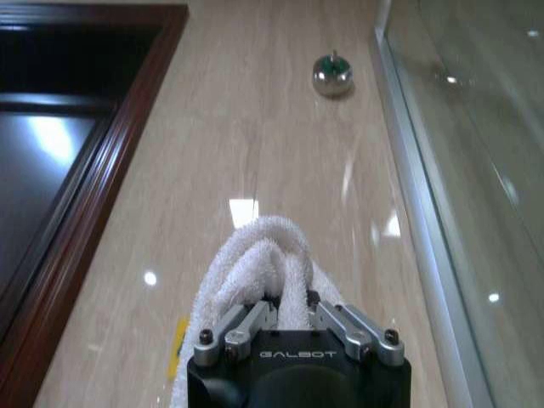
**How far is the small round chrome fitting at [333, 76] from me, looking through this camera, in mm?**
634 mm, roughly.

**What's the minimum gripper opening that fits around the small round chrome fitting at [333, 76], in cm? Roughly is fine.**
9 cm, roughly.

